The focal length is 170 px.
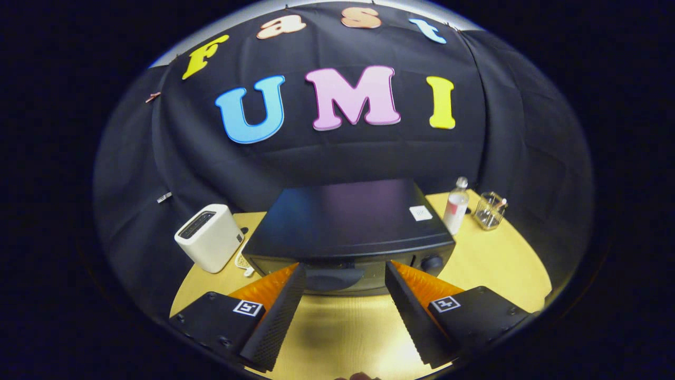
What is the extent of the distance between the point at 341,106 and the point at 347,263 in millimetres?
627

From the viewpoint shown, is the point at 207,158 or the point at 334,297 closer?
the point at 334,297

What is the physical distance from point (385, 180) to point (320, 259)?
0.261m

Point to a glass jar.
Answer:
[490,209]

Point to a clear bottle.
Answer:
(455, 206)

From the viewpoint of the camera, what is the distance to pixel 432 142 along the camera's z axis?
68.8 cm

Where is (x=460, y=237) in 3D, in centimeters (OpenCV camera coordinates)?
(34.3, 13.6, 40.6)

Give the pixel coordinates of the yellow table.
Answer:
(490, 263)

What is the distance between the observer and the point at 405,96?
1.879ft

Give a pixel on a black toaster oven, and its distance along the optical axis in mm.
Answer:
(346, 221), 270 mm

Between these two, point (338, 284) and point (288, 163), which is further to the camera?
point (288, 163)

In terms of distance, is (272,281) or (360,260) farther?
(360,260)

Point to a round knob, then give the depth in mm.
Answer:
(433,262), 206 mm

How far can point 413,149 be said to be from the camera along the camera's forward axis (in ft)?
2.295

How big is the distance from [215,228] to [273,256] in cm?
29.9

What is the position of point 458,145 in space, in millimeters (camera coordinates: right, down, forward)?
(593, -299, 702)

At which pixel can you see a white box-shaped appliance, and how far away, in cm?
(208, 237), 34.5 cm

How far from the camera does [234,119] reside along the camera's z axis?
550mm

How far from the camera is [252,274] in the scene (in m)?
0.369

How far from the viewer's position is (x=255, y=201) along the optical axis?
750mm

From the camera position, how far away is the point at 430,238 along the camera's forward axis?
0.208m

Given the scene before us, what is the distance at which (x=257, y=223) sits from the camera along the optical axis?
611mm

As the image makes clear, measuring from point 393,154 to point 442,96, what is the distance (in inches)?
16.84
